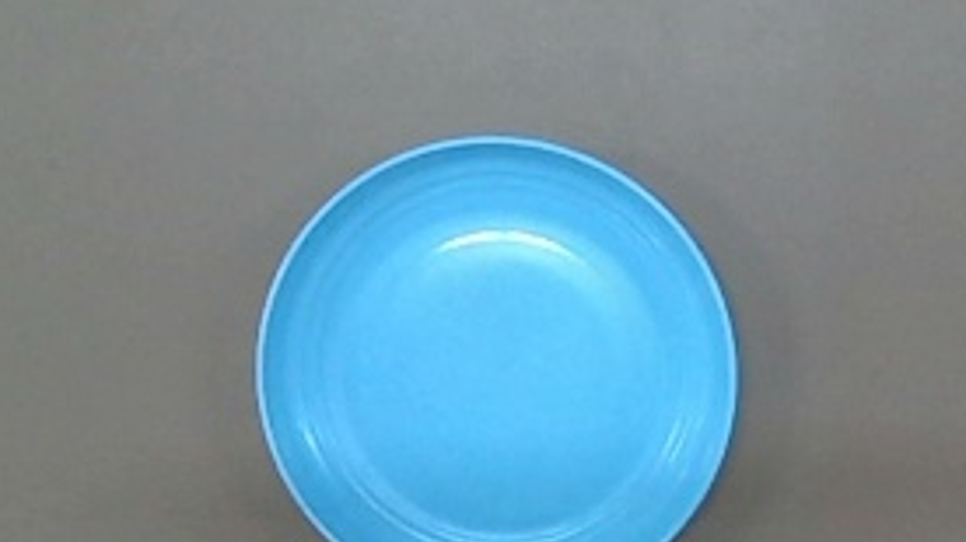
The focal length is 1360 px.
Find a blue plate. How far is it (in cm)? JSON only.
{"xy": [495, 372], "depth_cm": 57.5}
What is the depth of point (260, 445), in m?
0.59
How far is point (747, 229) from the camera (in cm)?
56.8
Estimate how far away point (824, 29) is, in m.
0.55
